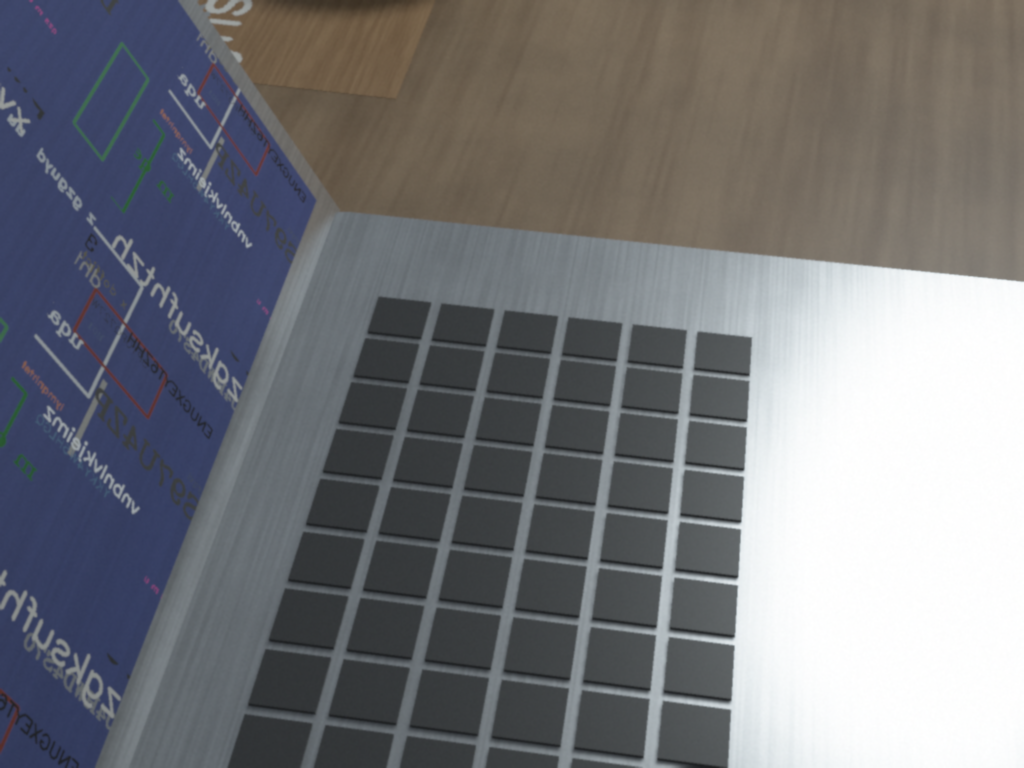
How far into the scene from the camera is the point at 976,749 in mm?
374

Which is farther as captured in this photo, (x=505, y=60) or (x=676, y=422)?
(x=505, y=60)

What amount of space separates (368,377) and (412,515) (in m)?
0.055

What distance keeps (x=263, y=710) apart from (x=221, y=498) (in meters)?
0.067

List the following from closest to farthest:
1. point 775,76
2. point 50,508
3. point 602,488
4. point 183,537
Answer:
1. point 50,508
2. point 183,537
3. point 602,488
4. point 775,76

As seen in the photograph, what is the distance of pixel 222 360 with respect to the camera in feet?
1.441

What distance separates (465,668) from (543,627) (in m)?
0.022

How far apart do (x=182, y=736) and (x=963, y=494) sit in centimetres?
21.0

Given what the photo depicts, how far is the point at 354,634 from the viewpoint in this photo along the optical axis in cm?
39.3

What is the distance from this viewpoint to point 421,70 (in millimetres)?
602

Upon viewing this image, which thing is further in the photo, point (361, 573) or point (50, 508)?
point (361, 573)

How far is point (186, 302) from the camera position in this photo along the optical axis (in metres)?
0.431

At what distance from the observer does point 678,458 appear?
44.1 cm

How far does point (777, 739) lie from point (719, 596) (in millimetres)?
42

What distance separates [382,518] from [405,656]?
0.045m

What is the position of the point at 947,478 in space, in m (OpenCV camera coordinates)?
(0.117, 0.025, 0.437)

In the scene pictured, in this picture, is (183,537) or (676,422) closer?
(183,537)

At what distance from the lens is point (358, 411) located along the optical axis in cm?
45.0

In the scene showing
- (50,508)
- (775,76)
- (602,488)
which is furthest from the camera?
(775,76)

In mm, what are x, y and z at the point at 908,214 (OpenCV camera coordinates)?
(132, -56, 543)

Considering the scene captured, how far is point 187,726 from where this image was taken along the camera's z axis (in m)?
0.374

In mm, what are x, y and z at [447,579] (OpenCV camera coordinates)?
(-16, 49, 407)

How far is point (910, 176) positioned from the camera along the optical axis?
55.9 cm
